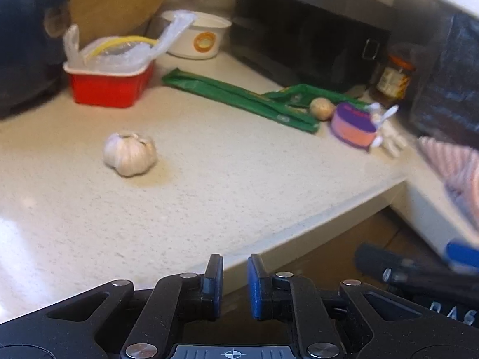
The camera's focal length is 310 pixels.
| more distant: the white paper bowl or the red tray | the white paper bowl |
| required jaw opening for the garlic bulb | 0.054 m |
